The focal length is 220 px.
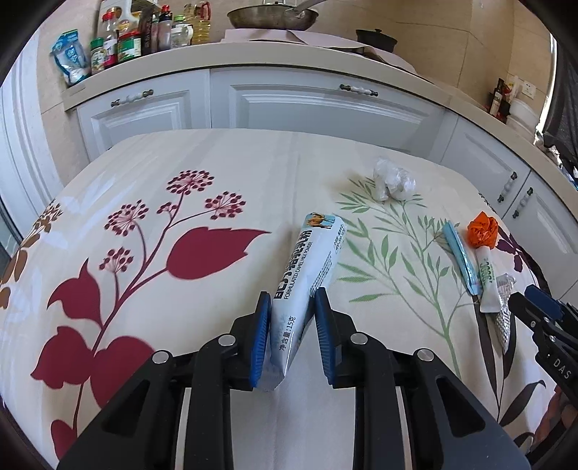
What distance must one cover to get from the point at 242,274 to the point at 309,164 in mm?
183

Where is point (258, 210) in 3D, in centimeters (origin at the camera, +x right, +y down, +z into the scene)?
(-3.1, -3.0, 20.3)

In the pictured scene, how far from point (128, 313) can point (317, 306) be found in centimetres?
13.0

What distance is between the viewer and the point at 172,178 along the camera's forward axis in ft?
0.763

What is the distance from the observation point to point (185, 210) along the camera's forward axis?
7.66 inches

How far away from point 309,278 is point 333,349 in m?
0.053

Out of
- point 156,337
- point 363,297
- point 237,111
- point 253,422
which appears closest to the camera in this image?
point 253,422

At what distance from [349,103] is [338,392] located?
654 mm

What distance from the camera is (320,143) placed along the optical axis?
1.092 feet

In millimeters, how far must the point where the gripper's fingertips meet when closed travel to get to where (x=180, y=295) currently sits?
77

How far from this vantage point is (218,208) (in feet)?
0.658

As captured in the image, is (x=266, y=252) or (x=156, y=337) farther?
(x=266, y=252)

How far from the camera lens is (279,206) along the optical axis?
20.9 cm

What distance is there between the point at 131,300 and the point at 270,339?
4.25 inches

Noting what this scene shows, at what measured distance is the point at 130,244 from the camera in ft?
0.521

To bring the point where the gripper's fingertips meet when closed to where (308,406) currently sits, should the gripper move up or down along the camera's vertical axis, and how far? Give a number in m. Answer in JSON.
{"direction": "down", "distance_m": 0.056}

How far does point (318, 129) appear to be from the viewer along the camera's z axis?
1.879ft

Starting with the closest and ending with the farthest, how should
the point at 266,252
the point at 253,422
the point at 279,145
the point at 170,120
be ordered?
the point at 253,422
the point at 266,252
the point at 279,145
the point at 170,120

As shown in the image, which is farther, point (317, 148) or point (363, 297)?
point (317, 148)

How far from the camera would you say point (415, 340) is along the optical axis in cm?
12.9

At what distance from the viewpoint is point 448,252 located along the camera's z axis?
7.61 inches

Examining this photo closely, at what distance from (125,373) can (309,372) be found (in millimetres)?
117

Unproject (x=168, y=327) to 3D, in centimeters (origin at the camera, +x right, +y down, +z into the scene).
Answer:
(-8.0, 5.4, 11.9)

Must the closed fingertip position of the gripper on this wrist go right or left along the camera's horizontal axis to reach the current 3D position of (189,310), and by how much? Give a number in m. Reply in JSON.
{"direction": "left", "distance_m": 0.067}

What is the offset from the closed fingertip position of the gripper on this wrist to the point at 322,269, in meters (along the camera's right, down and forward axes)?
(0.018, -0.019, 0.002)

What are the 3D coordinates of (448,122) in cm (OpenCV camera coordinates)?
(58.9, -45.6, 58.7)
